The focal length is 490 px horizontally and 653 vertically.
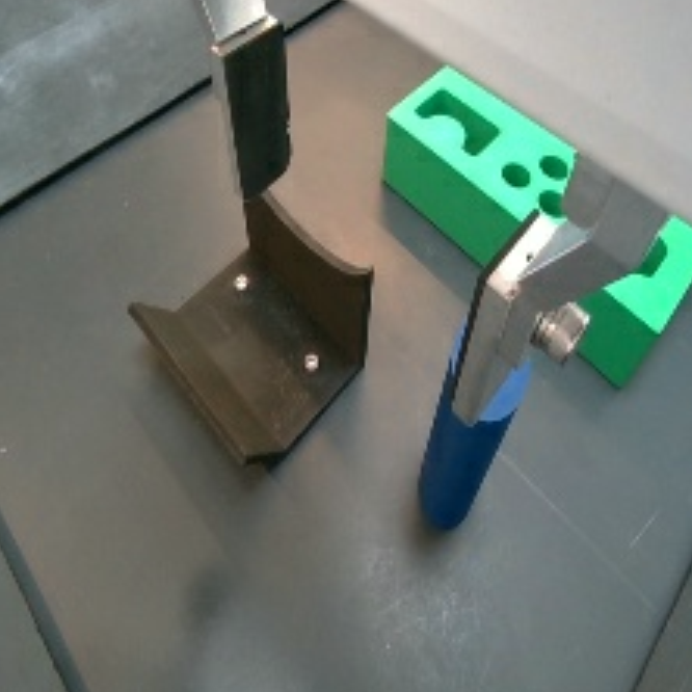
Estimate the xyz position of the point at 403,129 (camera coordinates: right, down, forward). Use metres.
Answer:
(0.045, -0.128, 0.387)

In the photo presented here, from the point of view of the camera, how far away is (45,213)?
40.4 centimetres

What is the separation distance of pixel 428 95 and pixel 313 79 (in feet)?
0.482

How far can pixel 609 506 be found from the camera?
0.304 metres

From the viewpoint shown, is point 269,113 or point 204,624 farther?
point 204,624

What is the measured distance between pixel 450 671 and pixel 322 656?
0.069 m

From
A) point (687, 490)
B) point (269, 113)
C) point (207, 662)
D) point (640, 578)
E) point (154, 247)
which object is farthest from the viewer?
point (154, 247)

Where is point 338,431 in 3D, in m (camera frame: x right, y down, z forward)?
(-0.005, 0.043, 0.321)

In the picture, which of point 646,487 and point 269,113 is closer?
point 269,113

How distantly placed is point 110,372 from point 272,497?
0.137 metres

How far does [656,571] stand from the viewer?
0.938 feet

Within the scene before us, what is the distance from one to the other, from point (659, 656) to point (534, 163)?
25.4 cm

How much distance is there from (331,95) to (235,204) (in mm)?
145

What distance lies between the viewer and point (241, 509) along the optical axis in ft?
0.968

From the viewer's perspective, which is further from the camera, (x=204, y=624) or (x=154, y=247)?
(x=154, y=247)

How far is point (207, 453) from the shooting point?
1.019ft

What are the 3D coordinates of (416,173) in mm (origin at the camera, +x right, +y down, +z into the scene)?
(57, -105, 398)

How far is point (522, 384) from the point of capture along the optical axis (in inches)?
8.75

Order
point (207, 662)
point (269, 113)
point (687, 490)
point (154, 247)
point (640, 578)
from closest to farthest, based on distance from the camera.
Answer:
1. point (269, 113)
2. point (207, 662)
3. point (640, 578)
4. point (687, 490)
5. point (154, 247)

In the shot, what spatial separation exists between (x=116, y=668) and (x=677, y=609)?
307 millimetres

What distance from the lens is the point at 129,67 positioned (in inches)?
17.66

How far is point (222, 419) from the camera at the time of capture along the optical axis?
0.928ft

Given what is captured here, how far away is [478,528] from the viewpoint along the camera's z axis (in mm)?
295
